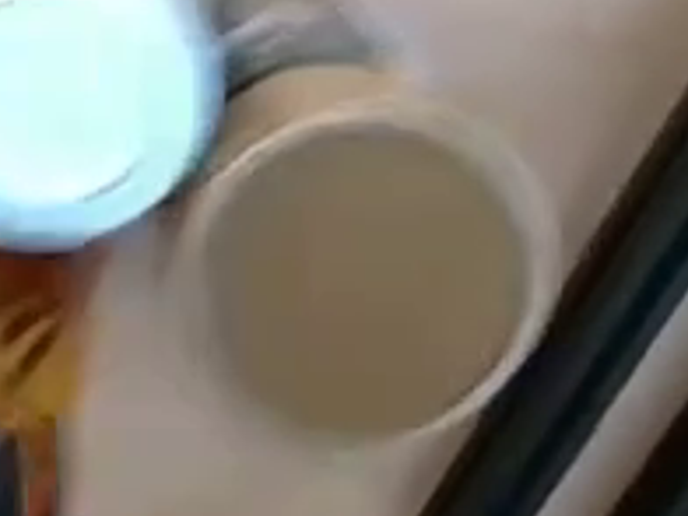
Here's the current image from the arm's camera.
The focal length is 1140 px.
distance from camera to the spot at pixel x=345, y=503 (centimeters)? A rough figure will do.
32cm
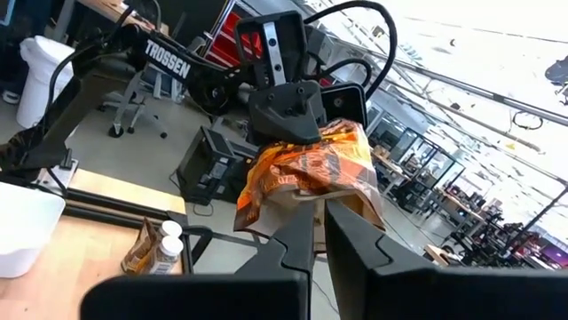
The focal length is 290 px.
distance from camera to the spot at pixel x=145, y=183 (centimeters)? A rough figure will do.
214cm
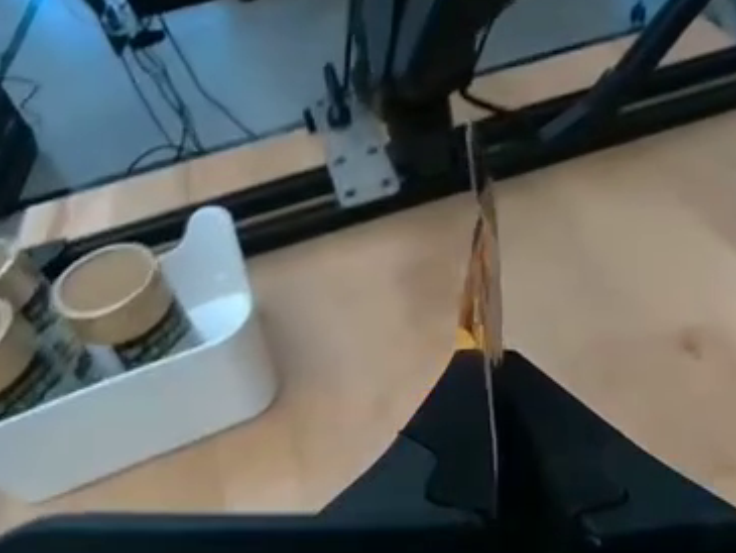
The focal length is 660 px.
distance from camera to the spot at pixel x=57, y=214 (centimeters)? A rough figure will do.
66cm
